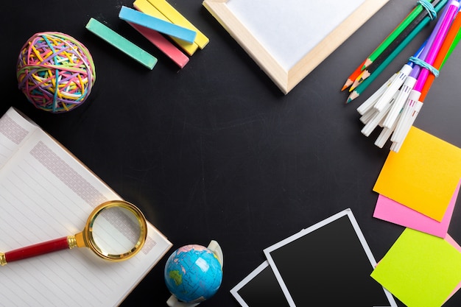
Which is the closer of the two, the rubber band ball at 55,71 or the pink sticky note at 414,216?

rubber band ball

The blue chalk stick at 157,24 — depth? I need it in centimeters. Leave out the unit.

77.2

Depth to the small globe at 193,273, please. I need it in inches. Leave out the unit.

28.3

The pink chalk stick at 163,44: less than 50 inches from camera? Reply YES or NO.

YES

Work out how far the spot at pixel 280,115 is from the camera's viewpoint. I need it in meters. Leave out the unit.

0.798

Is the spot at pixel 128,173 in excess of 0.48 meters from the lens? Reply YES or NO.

YES

